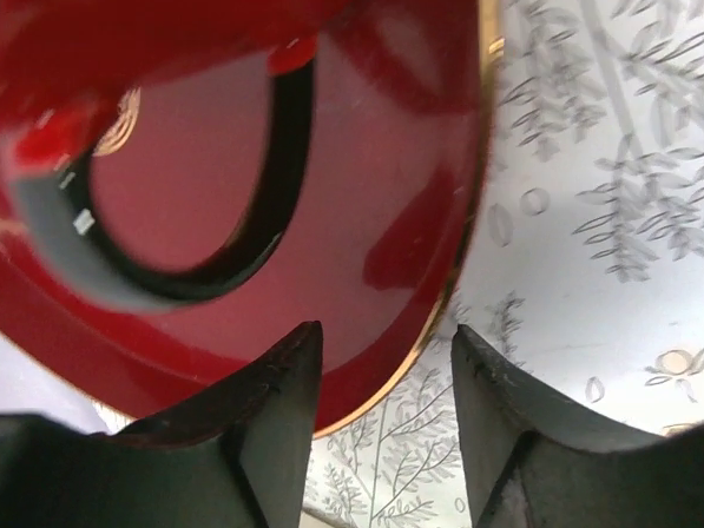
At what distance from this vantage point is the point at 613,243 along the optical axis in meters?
0.12

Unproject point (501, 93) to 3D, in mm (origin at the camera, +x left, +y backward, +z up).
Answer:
(-34, -112, 38)

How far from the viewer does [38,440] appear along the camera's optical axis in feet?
0.13

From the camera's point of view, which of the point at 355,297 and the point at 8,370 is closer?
the point at 355,297

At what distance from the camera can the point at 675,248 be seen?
0.356ft

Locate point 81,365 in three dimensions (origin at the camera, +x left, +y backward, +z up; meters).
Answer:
(0.117, -0.230, -0.045)

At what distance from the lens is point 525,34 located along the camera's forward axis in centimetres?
10.4

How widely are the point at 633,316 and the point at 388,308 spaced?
6.6cm

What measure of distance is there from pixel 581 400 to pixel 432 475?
0.07m

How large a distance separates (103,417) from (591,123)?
320mm

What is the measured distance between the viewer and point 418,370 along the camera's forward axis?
166 millimetres

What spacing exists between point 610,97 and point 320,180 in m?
0.07

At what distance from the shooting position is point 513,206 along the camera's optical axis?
0.403 feet

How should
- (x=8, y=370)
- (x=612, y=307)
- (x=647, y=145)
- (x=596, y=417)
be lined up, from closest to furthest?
(x=596, y=417)
(x=647, y=145)
(x=612, y=307)
(x=8, y=370)

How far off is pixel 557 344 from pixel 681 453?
105 millimetres

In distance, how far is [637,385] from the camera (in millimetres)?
130

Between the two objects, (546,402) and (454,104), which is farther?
(454,104)

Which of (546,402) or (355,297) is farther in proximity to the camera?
(355,297)

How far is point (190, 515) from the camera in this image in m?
0.06

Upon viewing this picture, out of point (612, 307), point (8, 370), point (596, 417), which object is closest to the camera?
point (596, 417)

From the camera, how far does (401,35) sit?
0.11 meters

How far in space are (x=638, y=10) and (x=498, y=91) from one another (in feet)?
0.10

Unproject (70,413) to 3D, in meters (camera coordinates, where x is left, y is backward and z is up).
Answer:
(0.167, -0.313, -0.089)
